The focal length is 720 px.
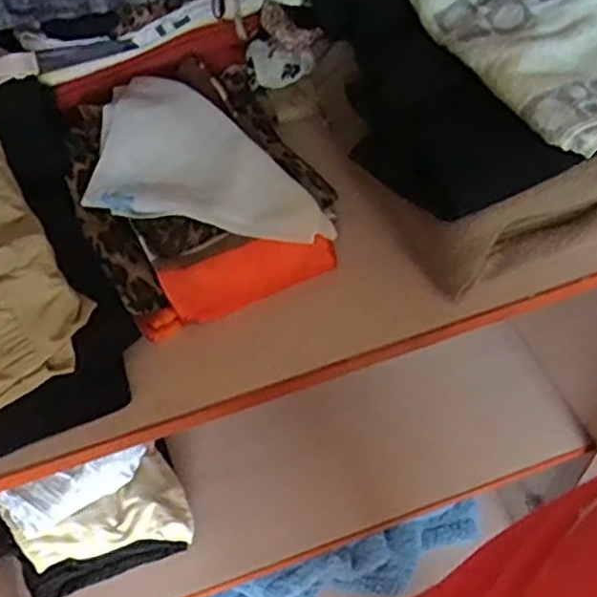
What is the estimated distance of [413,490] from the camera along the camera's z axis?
1060mm

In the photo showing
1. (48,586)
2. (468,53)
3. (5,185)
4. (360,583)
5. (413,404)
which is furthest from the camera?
(360,583)

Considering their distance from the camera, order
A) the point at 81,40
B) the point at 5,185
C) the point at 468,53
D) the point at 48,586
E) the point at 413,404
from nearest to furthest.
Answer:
1. the point at 5,185
2. the point at 468,53
3. the point at 81,40
4. the point at 48,586
5. the point at 413,404

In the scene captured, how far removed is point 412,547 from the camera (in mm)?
1419

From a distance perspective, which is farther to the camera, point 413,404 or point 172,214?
point 413,404

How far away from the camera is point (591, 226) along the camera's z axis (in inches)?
26.67

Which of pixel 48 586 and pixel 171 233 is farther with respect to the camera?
pixel 48 586

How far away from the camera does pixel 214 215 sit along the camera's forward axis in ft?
2.214

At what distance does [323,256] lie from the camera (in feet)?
2.187

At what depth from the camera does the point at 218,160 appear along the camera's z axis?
2.310 feet

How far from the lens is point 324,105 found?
2.637ft

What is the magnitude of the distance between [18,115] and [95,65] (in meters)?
0.136

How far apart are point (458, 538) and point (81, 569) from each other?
81.3 cm

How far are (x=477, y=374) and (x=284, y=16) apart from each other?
22.10 inches

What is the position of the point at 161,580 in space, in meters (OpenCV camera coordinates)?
(-0.208, 0.429, 1.070)

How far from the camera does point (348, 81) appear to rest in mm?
747

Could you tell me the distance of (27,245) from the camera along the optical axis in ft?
1.859

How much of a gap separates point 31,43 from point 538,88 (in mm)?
506

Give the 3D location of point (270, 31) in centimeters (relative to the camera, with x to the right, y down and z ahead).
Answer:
(-3.2, -30.0, 82.0)

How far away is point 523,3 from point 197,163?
342 millimetres

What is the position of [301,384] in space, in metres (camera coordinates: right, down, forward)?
(0.002, 0.076, 0.627)

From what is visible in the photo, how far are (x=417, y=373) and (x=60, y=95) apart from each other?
601 millimetres

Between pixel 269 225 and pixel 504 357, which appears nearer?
pixel 269 225
